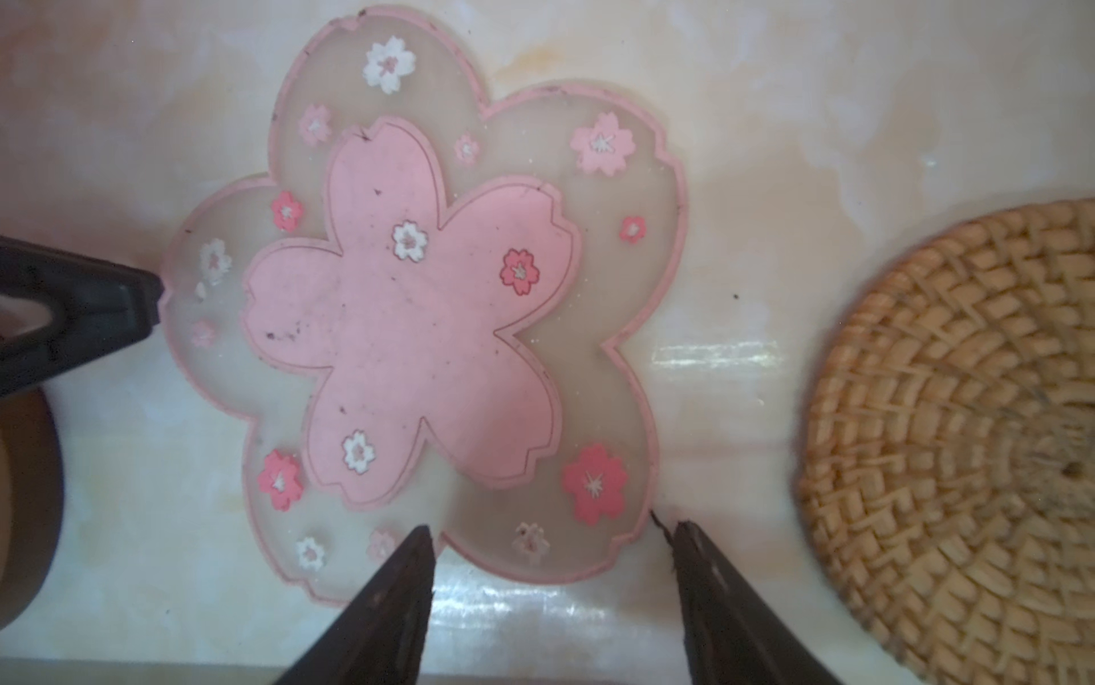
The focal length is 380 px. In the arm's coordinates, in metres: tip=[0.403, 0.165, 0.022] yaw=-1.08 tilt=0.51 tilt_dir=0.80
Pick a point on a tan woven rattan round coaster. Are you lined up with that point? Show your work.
Tan woven rattan round coaster: pixel (948, 483)
Where the gripper would land: (552, 532)
Offset right in the image ≈ 0.089 m
Offset up in the image ≈ 0.018 m
Image right, in the arm's axes = (cos(yaw), sin(yaw)) = (cos(-1.08), sin(-1.08)) = (0.471, -0.882)
Image up, in the arm's axes = (-sin(yaw), cos(yaw)) = (0.882, 0.471)
Move = offset right * image right + offset up * image up = 0.089 * (0.471, -0.882) + 0.018 * (0.882, 0.471) = (0.058, -0.070) m
Goal = tip + move = (0.403, 0.165) + (0.058, -0.070) = (0.461, 0.095) m
Length of the move = sqrt(0.058^2 + (-0.070)^2) = 0.091 m
Lined up (within 0.02 m)? 0.091 >= 0.02, so no
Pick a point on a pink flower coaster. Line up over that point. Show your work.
Pink flower coaster: pixel (428, 303)
Where the gripper would land: (552, 532)
Offset right in the image ≈ -0.034 m
Offset up in the image ≈ 0.057 m
Image right, in the arm's axes = (cos(yaw), sin(yaw)) = (cos(-1.08), sin(-1.08)) = (0.471, -0.882)
Image up, in the arm's axes = (-sin(yaw), cos(yaw)) = (0.882, 0.471)
Move = offset right * image right + offset up * image up = -0.034 * (0.471, -0.882) + 0.057 * (0.882, 0.471) = (0.034, 0.057) m
Goal = tip + move = (0.403, 0.165) + (0.034, 0.057) = (0.437, 0.222) m
Length of the move = sqrt(0.034^2 + 0.057^2) = 0.066 m
Lined up before the move (within 0.02 m)? 0.066 >= 0.02, so no
